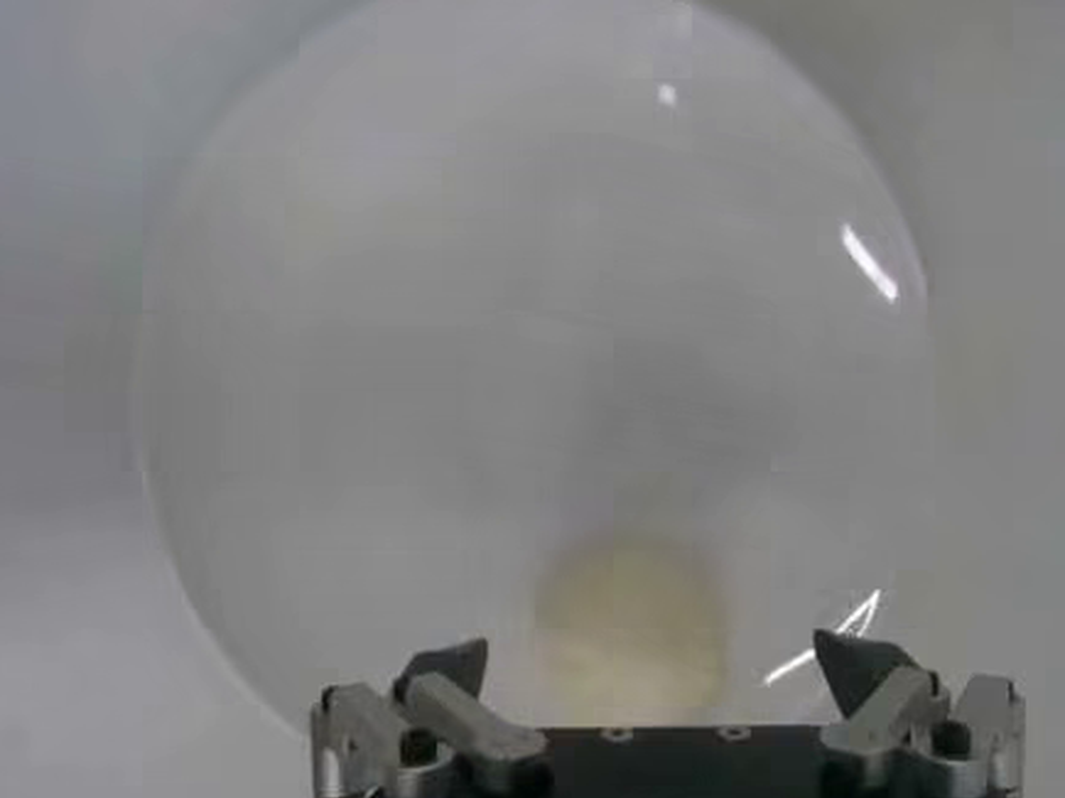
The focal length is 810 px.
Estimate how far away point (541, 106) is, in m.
0.30
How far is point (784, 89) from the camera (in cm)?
31.7
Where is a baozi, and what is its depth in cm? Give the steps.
Location: (631, 622)
Edge pixels: (541, 635), (725, 627)
Span in the image = √((725 − 541)² + (635 − 627)²) = 184 px
True span ≈ 7.9 cm
Depth = focal length × true span / span in the image = 810 × 7.9 / 184 = 34.8 cm
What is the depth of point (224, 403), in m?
0.28
